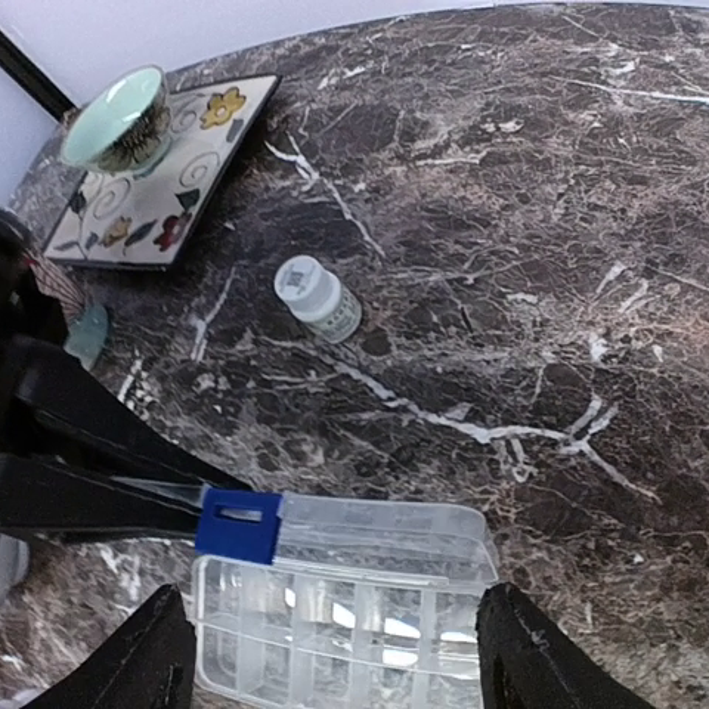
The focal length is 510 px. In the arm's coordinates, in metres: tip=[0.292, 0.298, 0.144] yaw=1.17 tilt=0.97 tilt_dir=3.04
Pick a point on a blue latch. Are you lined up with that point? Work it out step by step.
Blue latch: at (238, 528)
Going straight down, the gripper lands at: (456, 597)
Offset right in the image: about -0.035 m
Offset up in the image: about 0.021 m
Image right, in the arm's axes = (cos(yaw), sin(yaw)) = (cos(1.17), sin(1.17)) = (0.390, 0.921)
Image up, in the arm's axes = (-sin(yaw), cos(yaw)) = (-0.921, 0.390)
Move = offset right * image right + offset up * image up = -0.035 * (0.390, 0.921) + 0.021 * (-0.921, 0.390) = (-0.033, -0.024) m
Goal = tip + move = (0.292, 0.298) + (-0.033, -0.024) = (0.259, 0.274) m
Length of the move = sqrt((-0.033)^2 + (-0.024)^2) = 0.041 m
Lined up (within 0.02 m)? 0.041 >= 0.02, so no
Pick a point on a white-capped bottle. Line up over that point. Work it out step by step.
White-capped bottle: at (310, 291)
Going straight down, the gripper lands at: (456, 597)
Offset right in the image: about -0.048 m
Offset up in the image: about 0.138 m
Image right, in the arm's axes = (cos(yaw), sin(yaw)) = (cos(1.17), sin(1.17)) = (0.390, 0.921)
Image up, in the arm's axes = (-sin(yaw), cos(yaw)) = (-0.921, 0.390)
Move = offset right * image right + offset up * image up = -0.048 * (0.390, 0.921) + 0.138 * (-0.921, 0.390) = (-0.146, 0.010) m
Goal = tip + move = (0.292, 0.298) + (-0.146, 0.010) = (0.146, 0.308) m
Length of the move = sqrt((-0.146)^2 + 0.010^2) = 0.146 m
Lined up to begin with (within 0.02 m)? 0.146 >= 0.02, so no
